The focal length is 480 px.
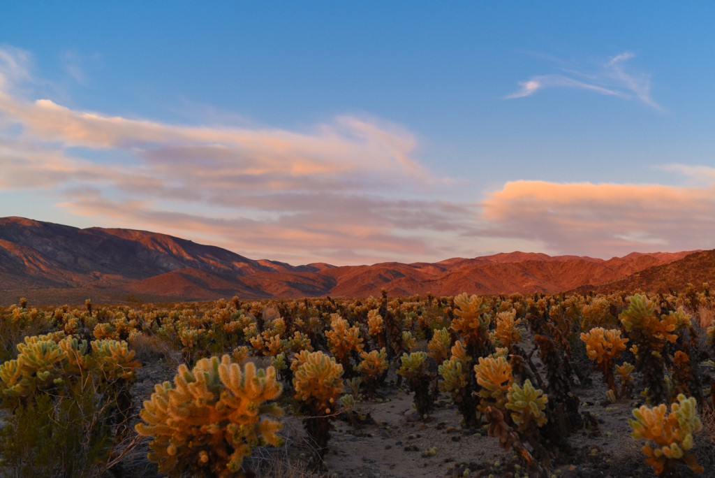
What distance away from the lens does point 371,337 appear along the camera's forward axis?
42.8ft

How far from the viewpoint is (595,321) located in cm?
1262

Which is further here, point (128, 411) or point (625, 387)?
point (625, 387)

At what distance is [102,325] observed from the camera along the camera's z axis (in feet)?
40.1

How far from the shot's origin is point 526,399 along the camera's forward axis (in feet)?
14.5

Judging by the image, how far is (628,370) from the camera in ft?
22.4

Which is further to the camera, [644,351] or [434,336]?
[434,336]

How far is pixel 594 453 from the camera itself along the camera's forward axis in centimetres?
516

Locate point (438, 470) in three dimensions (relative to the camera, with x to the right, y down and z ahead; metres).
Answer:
(0.94, 2.67, 5.48)

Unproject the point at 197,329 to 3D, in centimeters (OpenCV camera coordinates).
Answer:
(-467, 264, 1387)

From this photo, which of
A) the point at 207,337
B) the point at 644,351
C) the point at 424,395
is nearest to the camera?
the point at 644,351

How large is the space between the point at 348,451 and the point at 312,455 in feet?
2.65

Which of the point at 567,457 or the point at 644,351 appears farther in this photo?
the point at 644,351

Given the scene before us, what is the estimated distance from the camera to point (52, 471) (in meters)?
4.25

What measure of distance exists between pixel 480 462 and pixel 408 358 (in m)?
2.05

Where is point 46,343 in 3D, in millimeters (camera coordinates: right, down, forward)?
(-3357, 1127, 5133)

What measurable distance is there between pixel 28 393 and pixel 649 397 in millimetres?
7192

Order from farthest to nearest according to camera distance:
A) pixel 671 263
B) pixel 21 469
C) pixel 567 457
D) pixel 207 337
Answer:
pixel 671 263, pixel 207 337, pixel 567 457, pixel 21 469

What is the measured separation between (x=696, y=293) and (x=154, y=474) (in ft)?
57.2

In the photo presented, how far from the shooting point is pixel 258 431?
3311mm

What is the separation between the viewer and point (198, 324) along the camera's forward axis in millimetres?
15820

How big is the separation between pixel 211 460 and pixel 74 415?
2165mm

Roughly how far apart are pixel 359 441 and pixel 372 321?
423 centimetres
